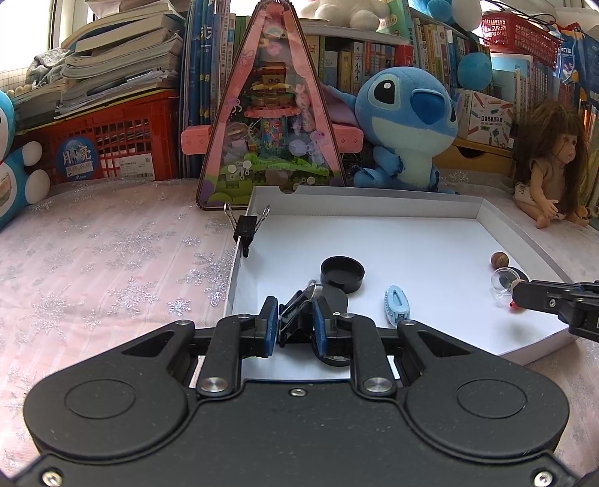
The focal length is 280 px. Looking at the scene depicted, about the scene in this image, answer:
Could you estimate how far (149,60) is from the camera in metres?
0.284

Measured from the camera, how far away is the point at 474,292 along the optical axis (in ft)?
0.675

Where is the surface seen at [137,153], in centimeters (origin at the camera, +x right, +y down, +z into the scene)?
(-24.2, -12.5, 35.8)

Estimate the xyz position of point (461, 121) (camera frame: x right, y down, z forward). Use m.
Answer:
(0.299, -0.209, 0.416)

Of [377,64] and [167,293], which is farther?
[377,64]

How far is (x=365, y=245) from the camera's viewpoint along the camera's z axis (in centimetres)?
26.1

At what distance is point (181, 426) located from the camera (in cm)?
4.4

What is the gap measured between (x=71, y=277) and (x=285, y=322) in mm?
206

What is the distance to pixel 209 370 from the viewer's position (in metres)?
0.065

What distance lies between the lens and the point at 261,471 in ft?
0.116

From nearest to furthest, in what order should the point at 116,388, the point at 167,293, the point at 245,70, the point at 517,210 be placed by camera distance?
1. the point at 116,388
2. the point at 167,293
3. the point at 245,70
4. the point at 517,210

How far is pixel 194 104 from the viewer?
35.6cm

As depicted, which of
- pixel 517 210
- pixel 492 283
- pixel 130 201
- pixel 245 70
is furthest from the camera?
pixel 517 210

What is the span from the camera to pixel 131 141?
13.70 inches

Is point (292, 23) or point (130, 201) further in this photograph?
point (130, 201)

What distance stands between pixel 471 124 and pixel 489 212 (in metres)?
0.209

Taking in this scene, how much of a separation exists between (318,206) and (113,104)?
32.5cm

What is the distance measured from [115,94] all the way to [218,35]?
0.539 feet

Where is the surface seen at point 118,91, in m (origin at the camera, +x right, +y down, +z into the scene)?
(-0.246, -0.198, 0.288)

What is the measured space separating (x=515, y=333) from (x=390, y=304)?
117 millimetres

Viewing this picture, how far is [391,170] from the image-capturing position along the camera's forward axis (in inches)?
12.62

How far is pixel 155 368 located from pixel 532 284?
0.216 metres

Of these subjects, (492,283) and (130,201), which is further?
(130,201)
